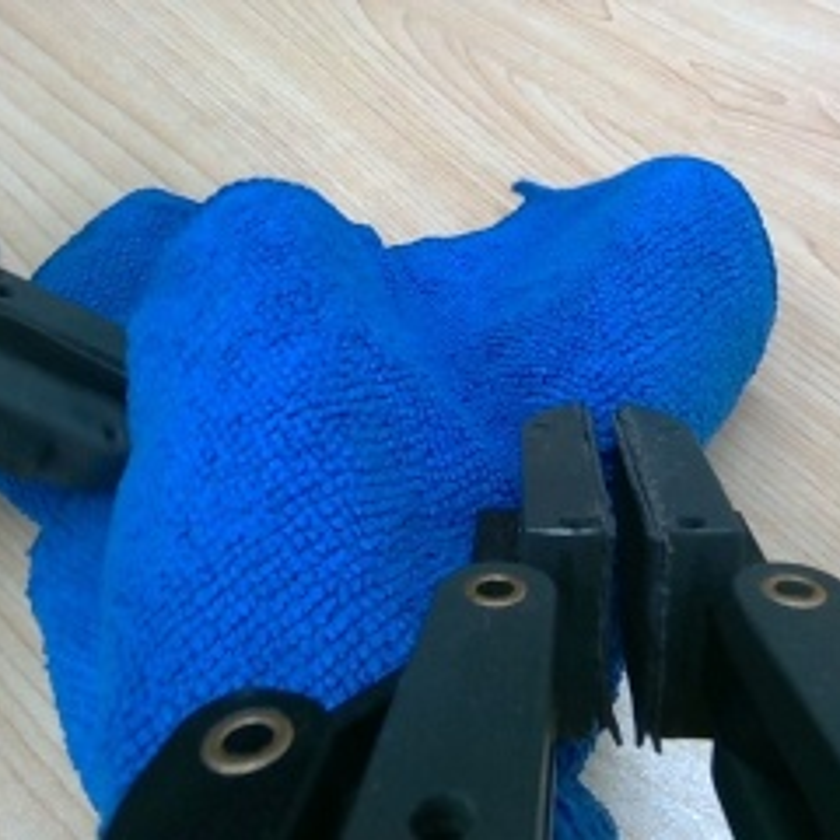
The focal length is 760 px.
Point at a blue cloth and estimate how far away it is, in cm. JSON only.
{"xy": [348, 362], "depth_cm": 9.7}
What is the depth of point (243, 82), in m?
0.255
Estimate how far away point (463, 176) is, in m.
0.228
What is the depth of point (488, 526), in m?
0.092
